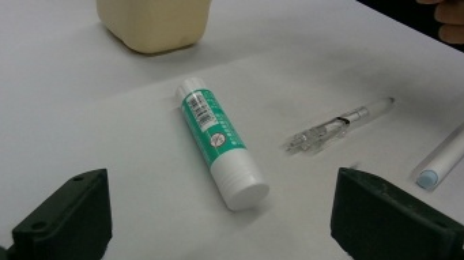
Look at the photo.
Consider two statements: the pen at pixel (309, 140) is to the right of the glue stick at pixel (236, 173), and the pen at pixel (309, 140) is to the left of the glue stick at pixel (236, 173). Which statement holds, the first claim or the second claim? Answer in JSON.

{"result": "the first claim"}

If a scanner moves across this frame left to right, which of the pen at pixel (309, 140) or the glue stick at pixel (236, 173) gets scanned earlier? Answer in JSON.

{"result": "the glue stick"}

